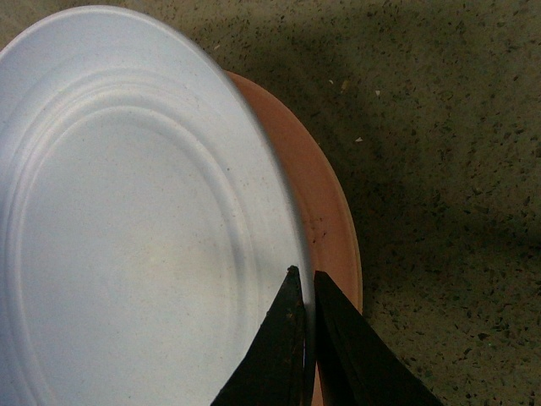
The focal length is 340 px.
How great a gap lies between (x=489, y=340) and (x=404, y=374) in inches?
3.57

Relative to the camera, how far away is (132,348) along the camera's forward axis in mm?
139

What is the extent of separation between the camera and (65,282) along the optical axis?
0.159 m

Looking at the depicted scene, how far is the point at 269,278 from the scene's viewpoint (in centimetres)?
11.4

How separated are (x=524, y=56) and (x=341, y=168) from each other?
0.086 meters

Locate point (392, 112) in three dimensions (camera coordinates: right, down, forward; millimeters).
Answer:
(57, -44, 156)

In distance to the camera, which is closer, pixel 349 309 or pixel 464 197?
pixel 349 309

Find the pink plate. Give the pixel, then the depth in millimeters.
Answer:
(334, 229), 140 millimeters

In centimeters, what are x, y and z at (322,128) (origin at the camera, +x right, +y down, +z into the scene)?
(2.6, -4.0, 17.0)

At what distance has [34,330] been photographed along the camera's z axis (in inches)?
6.57

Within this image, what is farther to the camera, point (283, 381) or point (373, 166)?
point (373, 166)

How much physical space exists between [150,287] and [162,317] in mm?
13

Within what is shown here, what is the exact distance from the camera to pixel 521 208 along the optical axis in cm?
12.9

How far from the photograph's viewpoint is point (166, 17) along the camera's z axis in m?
0.239

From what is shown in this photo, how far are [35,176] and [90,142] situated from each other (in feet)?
0.147

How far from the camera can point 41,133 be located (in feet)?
0.555

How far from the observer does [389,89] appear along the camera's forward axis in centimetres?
15.8
